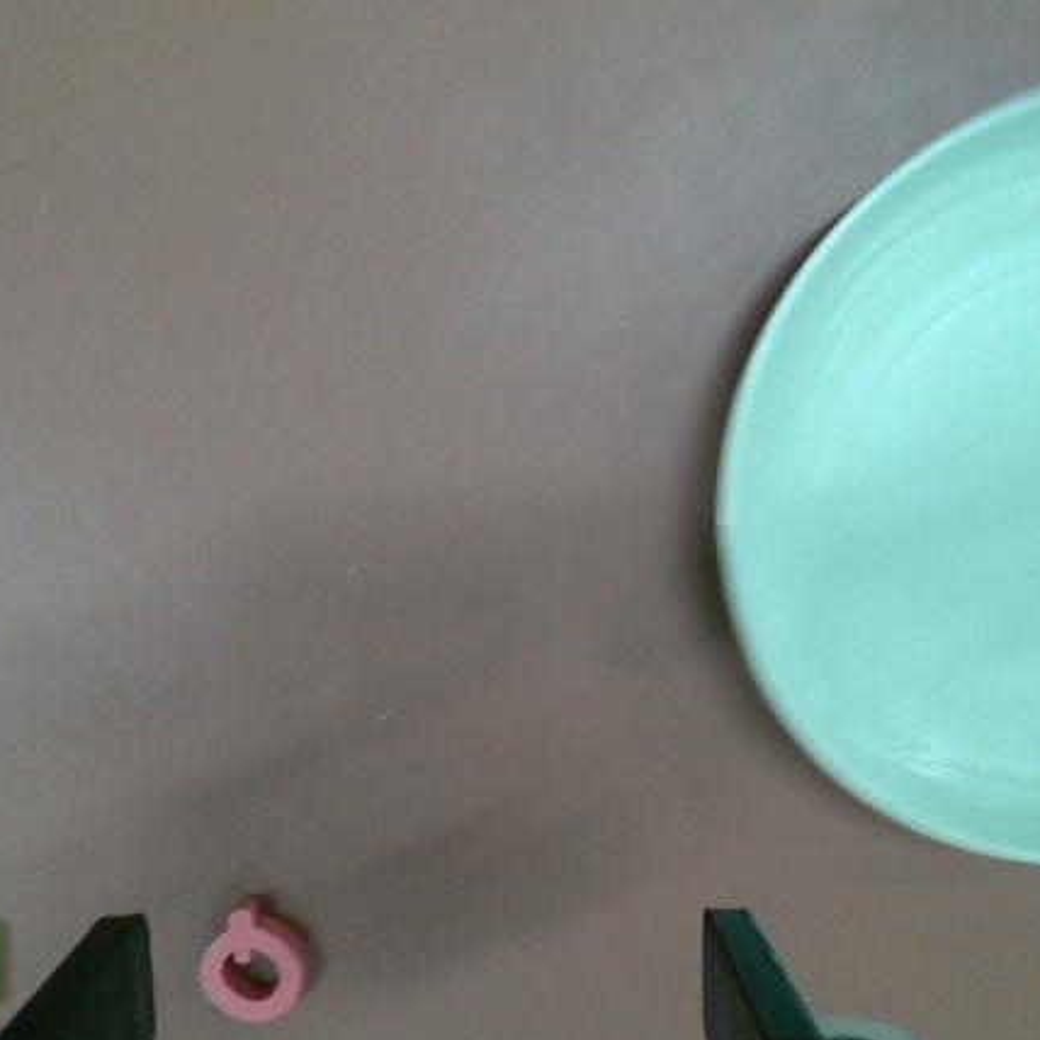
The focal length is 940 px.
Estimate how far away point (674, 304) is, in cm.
25.5
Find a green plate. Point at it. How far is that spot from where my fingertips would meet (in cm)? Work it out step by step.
Where the fingertips would meet: pixel (427, 929), depth ~ 16.4 cm
Green plate: pixel (1033, 462), depth ~ 25.4 cm
Ahead = object depth - fingertip depth = 25.4 - 16.4 = 9.0 cm
Right of the fingertips ~ 15.9 cm
Down from the fingertips ~ -9.4 cm
Distance = sqrt(ahead**2 + right**2 + down**2) = sqrt(9.0**2 + 15.9**2 + (-9.4)**2) = 20.5 cm
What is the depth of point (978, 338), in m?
0.249
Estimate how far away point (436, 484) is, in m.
0.268
